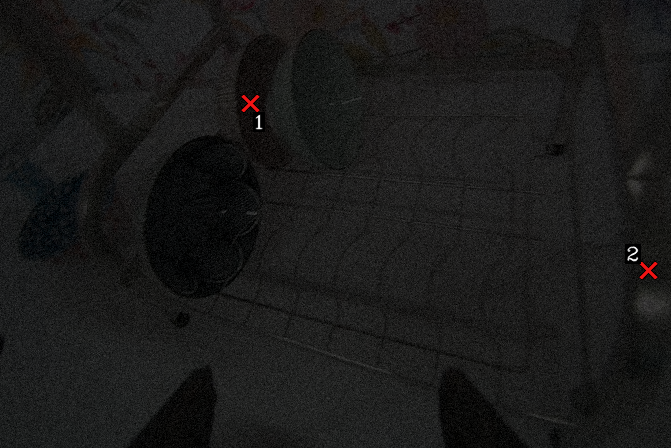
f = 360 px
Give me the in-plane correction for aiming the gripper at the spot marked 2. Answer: 11.7cm right, 0.6cm up
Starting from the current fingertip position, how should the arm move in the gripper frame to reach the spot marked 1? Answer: 5.7cm left, 0.7cm up, 24.4cm forward
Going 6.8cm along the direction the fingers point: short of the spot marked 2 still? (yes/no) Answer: no
